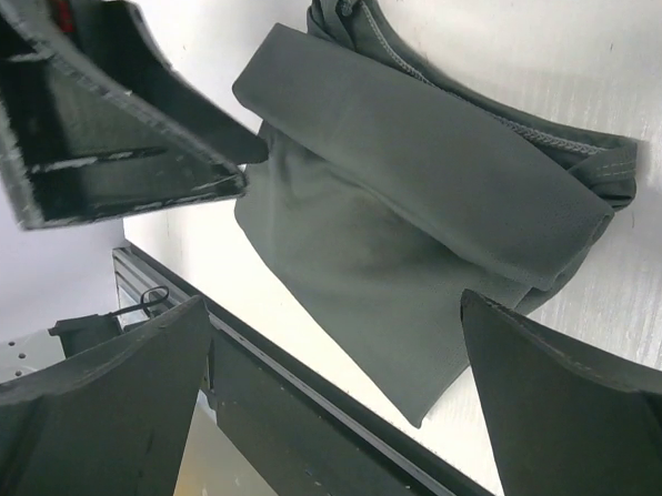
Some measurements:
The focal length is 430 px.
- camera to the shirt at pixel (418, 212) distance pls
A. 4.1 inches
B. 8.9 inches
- B
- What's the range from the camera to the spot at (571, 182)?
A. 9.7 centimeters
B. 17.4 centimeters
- B
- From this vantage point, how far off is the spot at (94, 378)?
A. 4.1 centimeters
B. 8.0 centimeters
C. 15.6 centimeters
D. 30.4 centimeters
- B
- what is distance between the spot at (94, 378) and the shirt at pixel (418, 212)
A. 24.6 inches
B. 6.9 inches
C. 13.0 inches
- B
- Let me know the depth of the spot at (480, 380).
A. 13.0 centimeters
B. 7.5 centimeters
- A
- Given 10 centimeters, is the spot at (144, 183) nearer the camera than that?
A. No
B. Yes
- A
